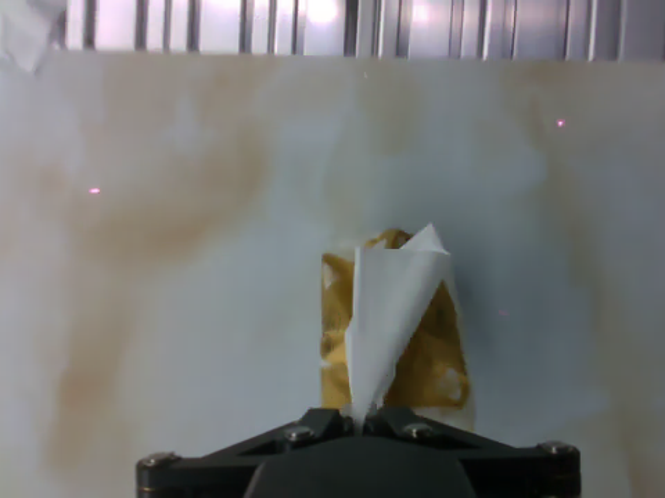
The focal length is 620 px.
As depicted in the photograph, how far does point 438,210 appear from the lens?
46.9 centimetres

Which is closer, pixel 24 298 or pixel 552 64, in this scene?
pixel 552 64

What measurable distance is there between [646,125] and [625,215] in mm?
68

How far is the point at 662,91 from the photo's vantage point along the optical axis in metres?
0.452

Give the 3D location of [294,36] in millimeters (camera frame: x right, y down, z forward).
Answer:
(-28, -160, 472)

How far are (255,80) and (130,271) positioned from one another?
0.173 meters

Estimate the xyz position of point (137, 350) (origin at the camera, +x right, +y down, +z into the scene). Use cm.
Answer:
(-14.8, 7.8, 49.0)

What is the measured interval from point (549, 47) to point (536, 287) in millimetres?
180

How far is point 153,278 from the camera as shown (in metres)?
0.487

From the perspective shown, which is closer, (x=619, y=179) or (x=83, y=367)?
(x=619, y=179)

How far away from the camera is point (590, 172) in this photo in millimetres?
459

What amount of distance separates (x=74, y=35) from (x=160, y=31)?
0.212 ft

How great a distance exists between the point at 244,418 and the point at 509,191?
0.870 feet

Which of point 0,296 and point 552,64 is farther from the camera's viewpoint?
point 0,296

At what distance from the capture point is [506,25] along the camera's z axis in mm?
460

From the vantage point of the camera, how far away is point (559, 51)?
1.505 feet

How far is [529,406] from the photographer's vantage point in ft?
1.538

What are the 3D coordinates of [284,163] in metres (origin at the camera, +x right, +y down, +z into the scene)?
(-0.036, -0.065, 0.476)

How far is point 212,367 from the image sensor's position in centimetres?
48.6

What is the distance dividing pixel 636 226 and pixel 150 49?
388mm

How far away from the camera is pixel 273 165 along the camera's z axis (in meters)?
0.476
